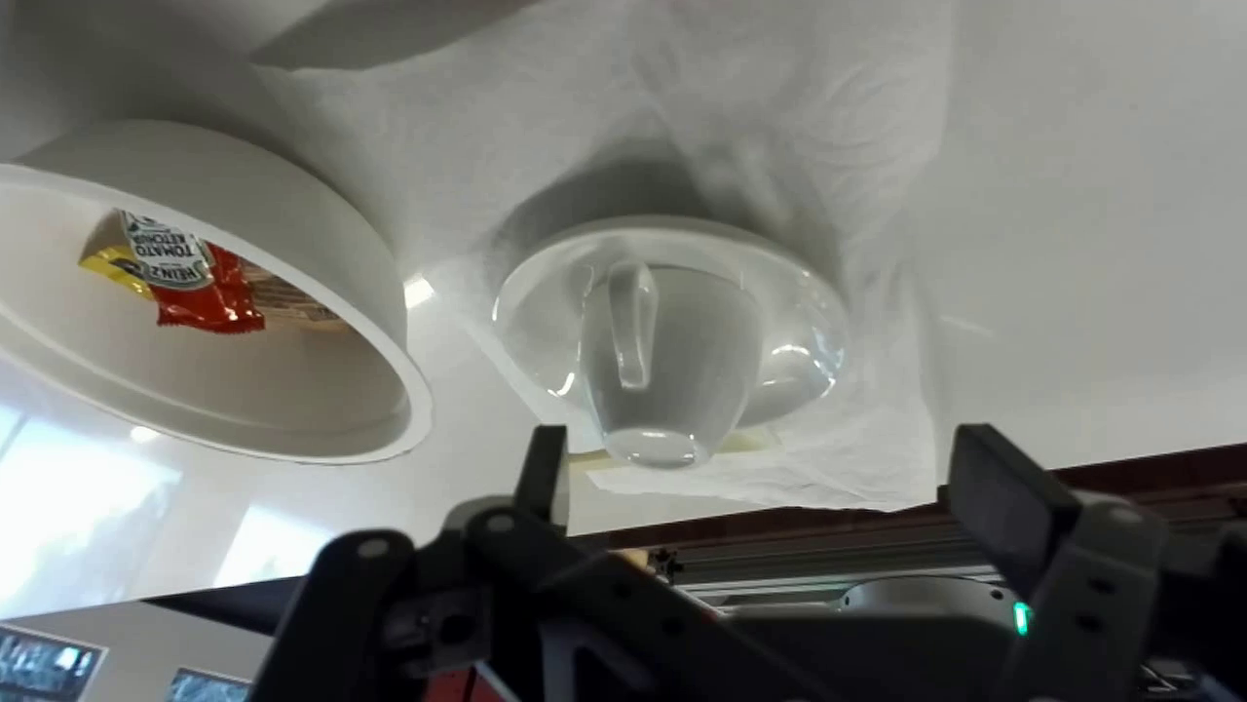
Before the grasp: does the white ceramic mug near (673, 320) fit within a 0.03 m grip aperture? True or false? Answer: false
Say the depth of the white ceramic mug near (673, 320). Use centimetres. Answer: I'd say 21.5 cm.
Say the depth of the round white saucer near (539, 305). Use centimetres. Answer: Roughly 23.4 cm.
